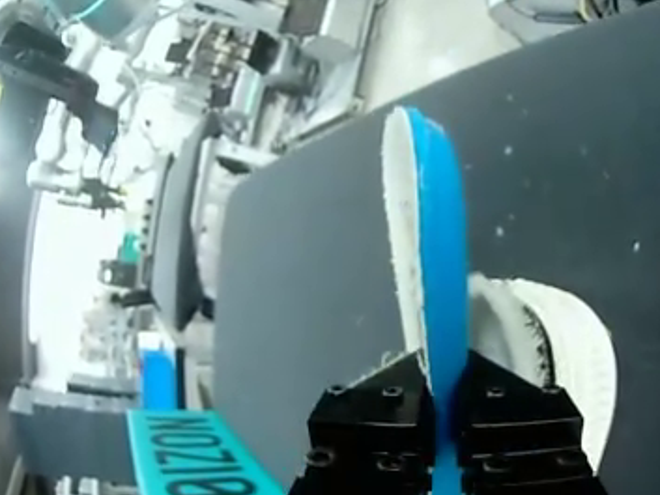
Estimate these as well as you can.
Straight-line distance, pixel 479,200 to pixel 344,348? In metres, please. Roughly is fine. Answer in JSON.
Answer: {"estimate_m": 0.15}
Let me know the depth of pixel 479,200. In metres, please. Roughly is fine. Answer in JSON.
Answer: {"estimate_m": 0.20}
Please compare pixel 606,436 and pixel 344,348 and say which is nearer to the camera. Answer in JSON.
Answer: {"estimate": "pixel 606,436"}
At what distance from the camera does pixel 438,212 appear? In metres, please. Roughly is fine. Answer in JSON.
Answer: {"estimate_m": 0.09}
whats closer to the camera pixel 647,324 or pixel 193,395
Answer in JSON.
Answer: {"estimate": "pixel 647,324"}
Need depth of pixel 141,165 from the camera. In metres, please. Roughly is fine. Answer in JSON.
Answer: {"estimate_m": 3.78}
